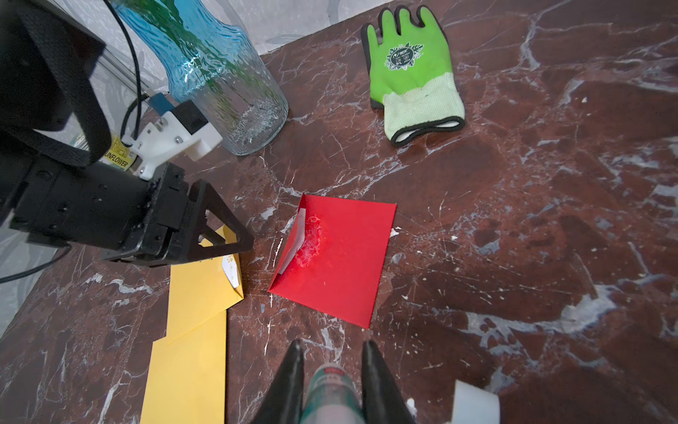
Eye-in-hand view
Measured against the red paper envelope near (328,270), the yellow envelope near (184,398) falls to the left in the image.
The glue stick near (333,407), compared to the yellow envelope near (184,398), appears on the right side in the image.
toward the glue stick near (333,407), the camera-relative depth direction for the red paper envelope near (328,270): closer
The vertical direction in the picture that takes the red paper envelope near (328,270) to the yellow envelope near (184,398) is down.
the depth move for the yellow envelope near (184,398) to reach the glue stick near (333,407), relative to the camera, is closer
